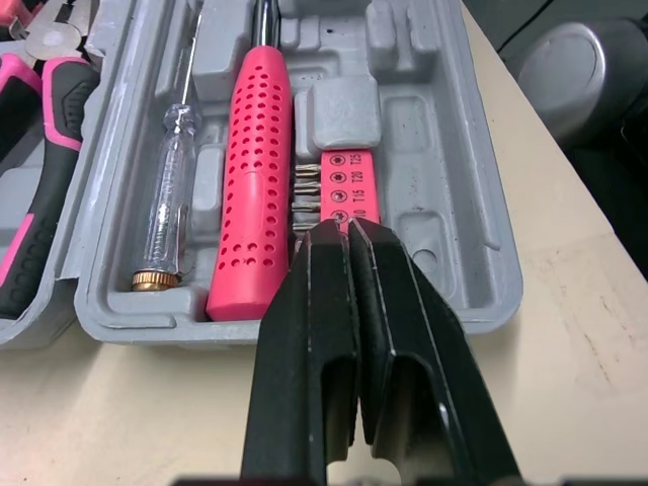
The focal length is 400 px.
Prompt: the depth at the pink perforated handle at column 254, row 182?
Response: 0.121 meters

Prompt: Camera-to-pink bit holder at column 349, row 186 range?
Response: 0.122 meters

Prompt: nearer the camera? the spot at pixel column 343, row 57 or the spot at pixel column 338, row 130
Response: The spot at pixel column 338, row 130

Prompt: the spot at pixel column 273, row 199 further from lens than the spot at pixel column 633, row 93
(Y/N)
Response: N

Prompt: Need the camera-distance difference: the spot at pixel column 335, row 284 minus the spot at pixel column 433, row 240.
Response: -0.062 meters

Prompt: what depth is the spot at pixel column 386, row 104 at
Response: 0.150 meters

